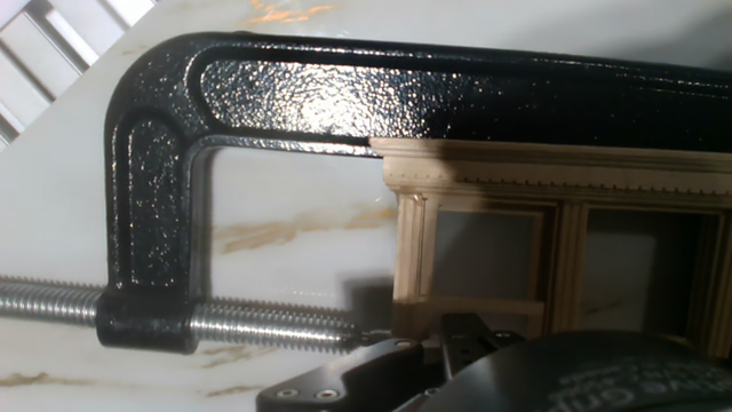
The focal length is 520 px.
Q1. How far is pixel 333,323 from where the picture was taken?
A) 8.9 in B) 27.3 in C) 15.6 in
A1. A

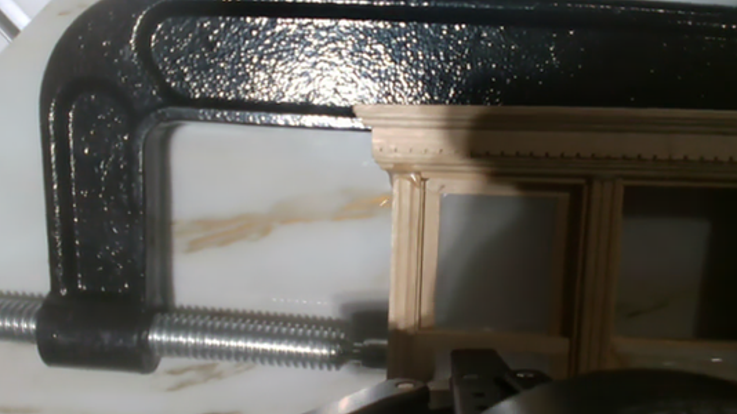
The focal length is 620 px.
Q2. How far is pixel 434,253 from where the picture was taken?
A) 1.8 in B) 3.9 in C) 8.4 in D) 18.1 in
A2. C

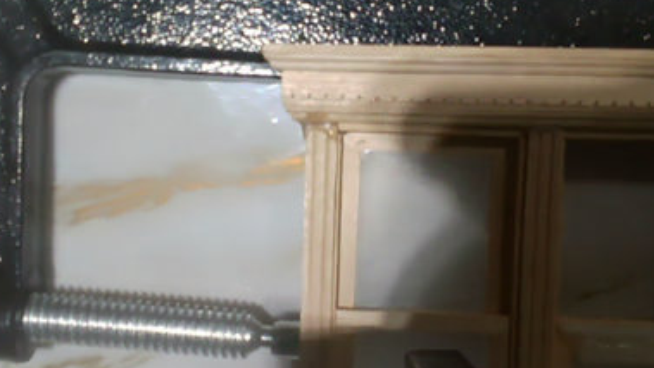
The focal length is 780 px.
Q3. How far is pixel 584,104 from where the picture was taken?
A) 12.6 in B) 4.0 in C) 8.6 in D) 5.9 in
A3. C

